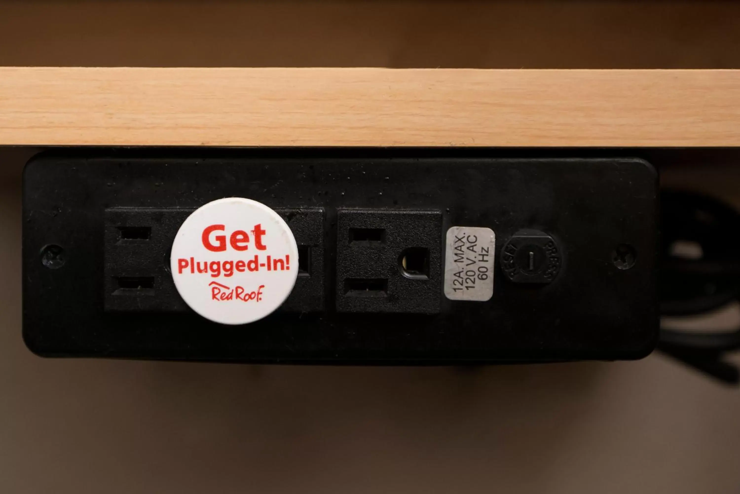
> the round white sticker, width
Report lengths in cm.
3.1 cm
> the electrical outlet at (388, 261), width
Report lengths in cm.
2.7 cm
> How long is the black power strip housing in reality? Report lengths in cm.
15.9 cm
> what is distance between the electrical outlet at (388, 261) and the black power strip housing at (342, 258)
Report lengths in cm.
1.2 cm
> i need the depth for the black power strip housing
Report lengths in cm.
17.6 cm
> Depth to the electrical outlet at (388, 261), please. Report lengths in cm.
17.7 cm
